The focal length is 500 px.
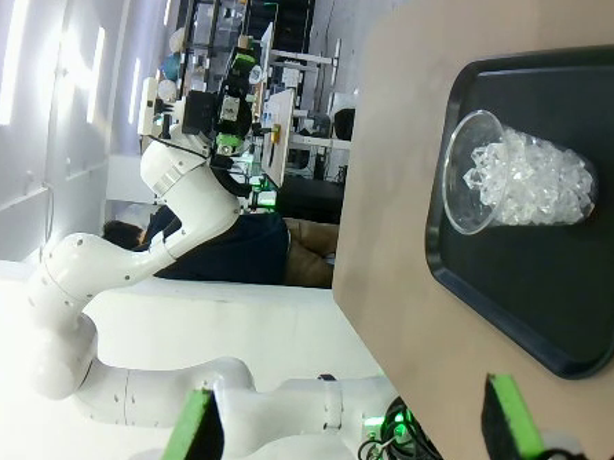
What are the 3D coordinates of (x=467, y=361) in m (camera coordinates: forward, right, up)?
(0.536, 0.182, -0.148)

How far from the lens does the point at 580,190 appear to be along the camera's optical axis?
1.084 ft

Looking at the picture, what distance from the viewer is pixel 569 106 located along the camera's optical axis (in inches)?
16.04

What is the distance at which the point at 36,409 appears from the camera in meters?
1.057

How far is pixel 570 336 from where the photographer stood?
15.19 inches

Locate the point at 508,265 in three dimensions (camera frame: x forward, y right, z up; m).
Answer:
(0.499, 0.213, -0.036)

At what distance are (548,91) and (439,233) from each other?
0.236 metres

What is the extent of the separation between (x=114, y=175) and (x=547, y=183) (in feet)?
17.111

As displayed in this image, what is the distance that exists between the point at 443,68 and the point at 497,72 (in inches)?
6.59

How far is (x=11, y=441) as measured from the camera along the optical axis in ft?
3.444

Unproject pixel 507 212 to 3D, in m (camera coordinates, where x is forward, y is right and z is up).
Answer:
(0.337, 0.142, 0.013)

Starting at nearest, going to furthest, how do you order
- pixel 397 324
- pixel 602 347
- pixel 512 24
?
pixel 602 347
pixel 512 24
pixel 397 324

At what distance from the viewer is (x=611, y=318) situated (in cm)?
33.8

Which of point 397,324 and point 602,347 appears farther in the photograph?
point 397,324

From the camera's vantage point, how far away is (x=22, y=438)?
1.054 metres

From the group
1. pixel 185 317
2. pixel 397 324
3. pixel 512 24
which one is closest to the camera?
pixel 512 24

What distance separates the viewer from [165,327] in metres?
1.109

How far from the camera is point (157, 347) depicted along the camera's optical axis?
3.644 feet

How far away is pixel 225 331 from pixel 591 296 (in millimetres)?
894

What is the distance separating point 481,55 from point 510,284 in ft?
0.891

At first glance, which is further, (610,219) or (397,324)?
(397,324)

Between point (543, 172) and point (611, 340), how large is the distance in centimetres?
13.6

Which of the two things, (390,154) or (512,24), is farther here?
(390,154)
